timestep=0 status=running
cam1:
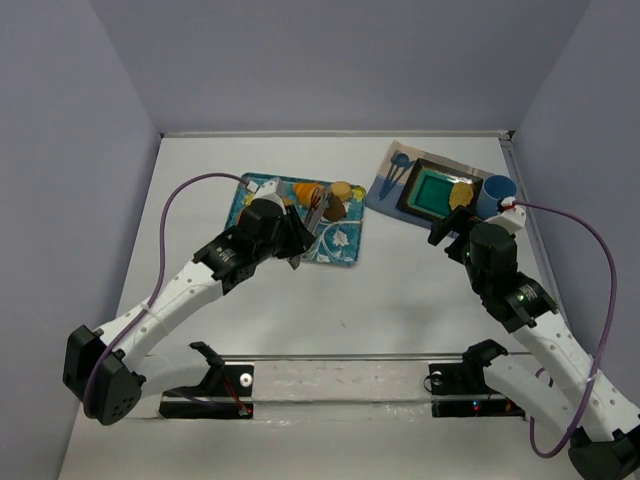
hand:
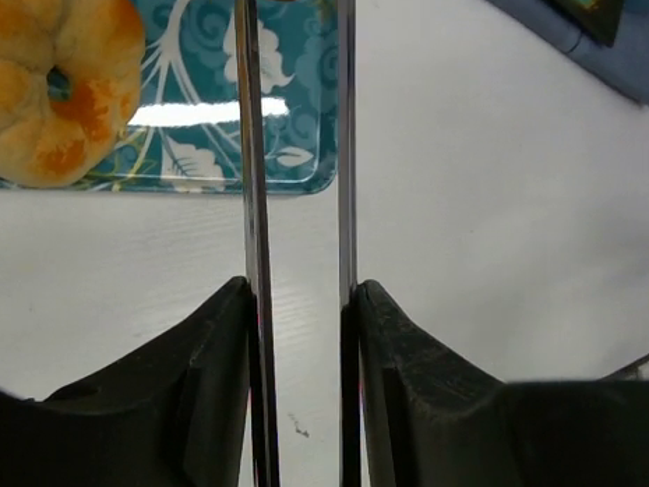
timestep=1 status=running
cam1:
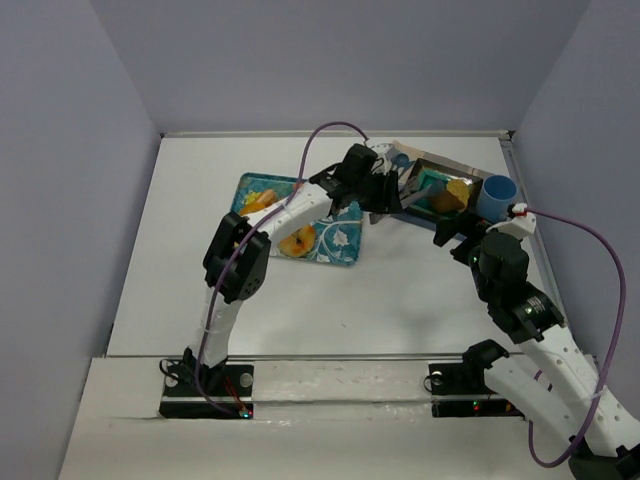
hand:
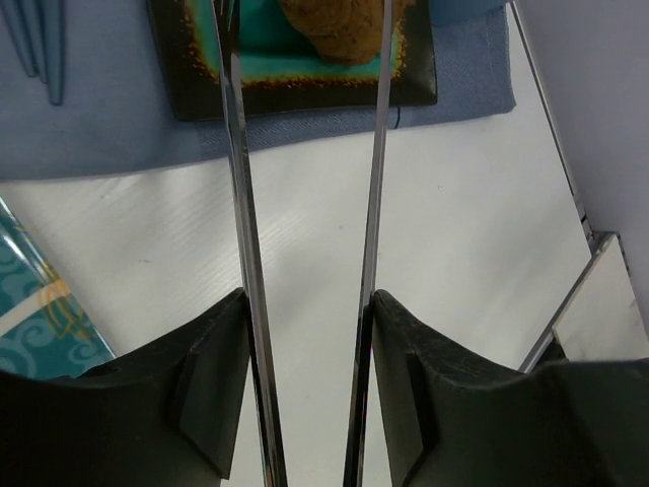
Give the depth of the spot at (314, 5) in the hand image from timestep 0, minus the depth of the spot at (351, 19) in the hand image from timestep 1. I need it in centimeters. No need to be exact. 12
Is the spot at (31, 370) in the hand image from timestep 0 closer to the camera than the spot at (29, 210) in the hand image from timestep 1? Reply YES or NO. NO
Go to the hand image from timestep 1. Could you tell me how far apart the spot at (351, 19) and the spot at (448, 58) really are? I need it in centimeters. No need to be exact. 15
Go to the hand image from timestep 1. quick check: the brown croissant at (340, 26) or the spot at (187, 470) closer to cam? spot at (187, 470)
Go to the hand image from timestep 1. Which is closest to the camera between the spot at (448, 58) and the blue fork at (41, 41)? blue fork at (41, 41)
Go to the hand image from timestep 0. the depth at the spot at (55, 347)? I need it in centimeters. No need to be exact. 28
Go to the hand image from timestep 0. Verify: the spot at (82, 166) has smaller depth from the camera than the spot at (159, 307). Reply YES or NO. YES
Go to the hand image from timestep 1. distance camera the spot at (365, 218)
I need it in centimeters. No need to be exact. 32
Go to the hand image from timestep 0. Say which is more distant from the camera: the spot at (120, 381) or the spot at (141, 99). spot at (141, 99)
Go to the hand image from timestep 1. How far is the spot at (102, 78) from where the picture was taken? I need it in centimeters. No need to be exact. 21
